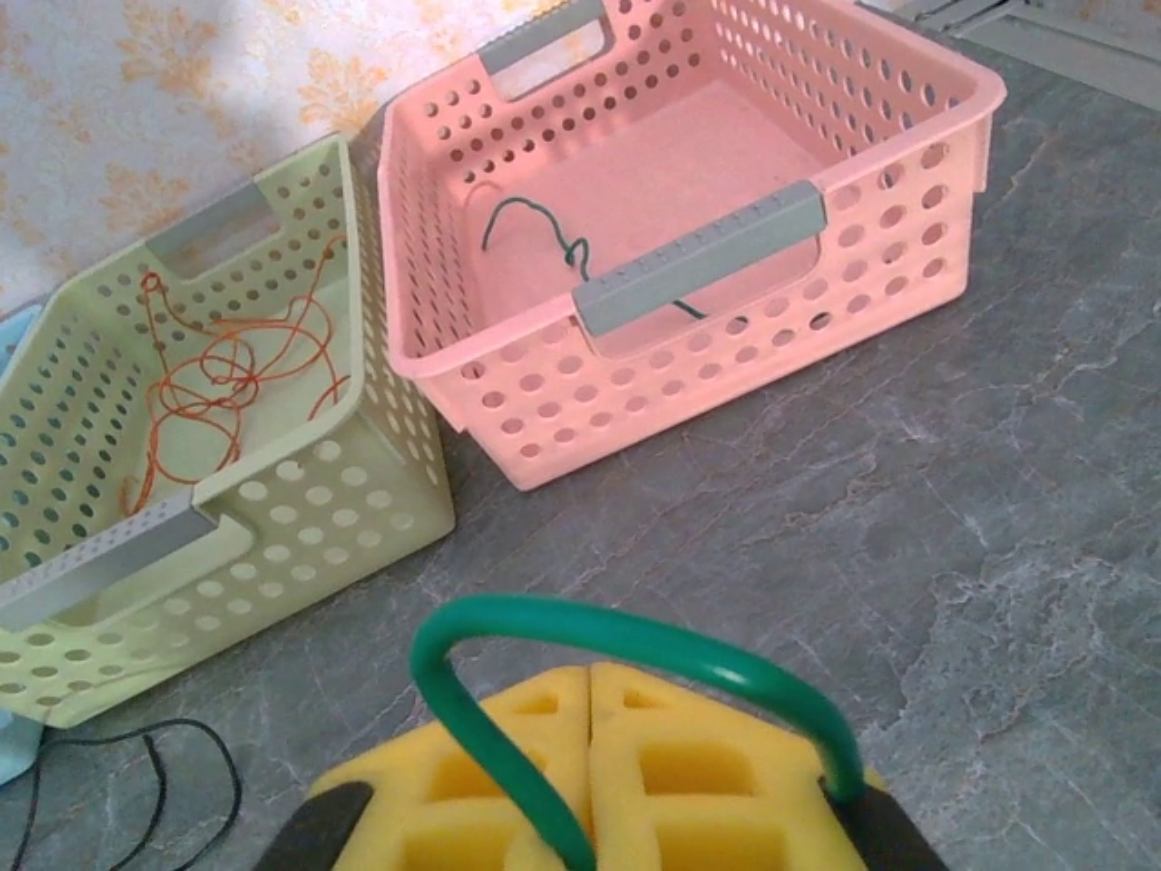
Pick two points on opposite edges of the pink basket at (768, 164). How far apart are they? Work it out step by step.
Actual size ≈ 20.7 cm
Opposite edges: (389, 318), (963, 60)
Size in the image = √((963 - 389)² + (318 - 60)²) = 629 px
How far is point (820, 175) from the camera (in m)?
0.211
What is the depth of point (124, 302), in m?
0.455
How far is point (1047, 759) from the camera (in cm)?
16.9
